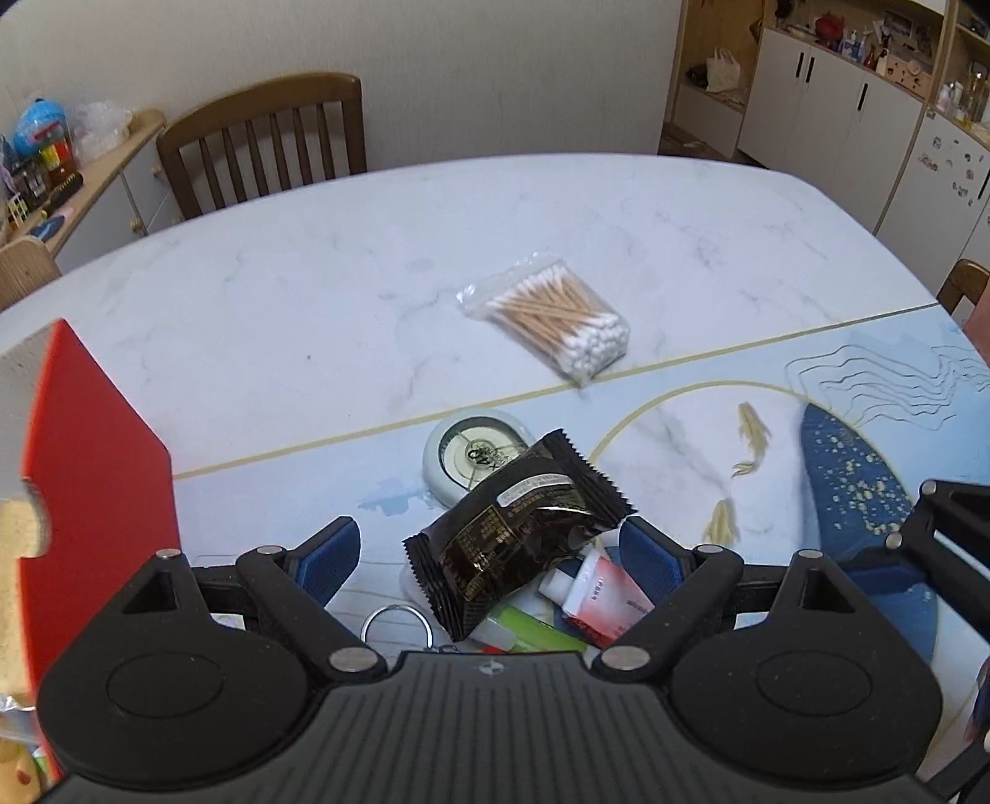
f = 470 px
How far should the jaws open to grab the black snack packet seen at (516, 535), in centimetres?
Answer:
approx. 3.9 centimetres
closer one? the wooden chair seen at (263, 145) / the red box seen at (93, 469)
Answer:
the red box
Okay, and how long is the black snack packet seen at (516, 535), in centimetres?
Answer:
approx. 7.7 centimetres
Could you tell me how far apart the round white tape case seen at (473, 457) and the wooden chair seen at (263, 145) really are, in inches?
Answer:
approx. 38.7 inches
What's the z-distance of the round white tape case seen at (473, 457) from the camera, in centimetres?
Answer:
approx. 20.4 centimetres
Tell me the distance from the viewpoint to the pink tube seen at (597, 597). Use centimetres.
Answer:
approx. 15.3 centimetres
